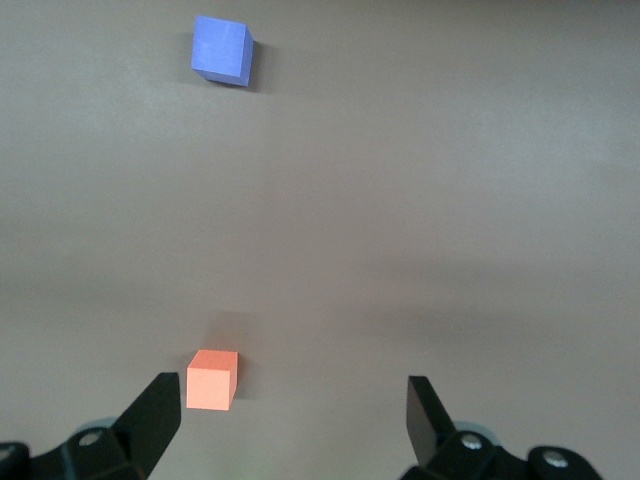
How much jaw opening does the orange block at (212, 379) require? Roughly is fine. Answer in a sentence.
The true width of the orange block at (212, 379) is 7 cm.
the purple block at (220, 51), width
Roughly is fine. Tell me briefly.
The purple block at (220, 51) is roughly 7 cm across.
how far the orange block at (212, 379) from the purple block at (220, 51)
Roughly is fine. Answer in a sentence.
Measured point to point, the orange block at (212, 379) and the purple block at (220, 51) are 43 cm apart.
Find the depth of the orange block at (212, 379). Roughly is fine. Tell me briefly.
The depth of the orange block at (212, 379) is 54 cm.
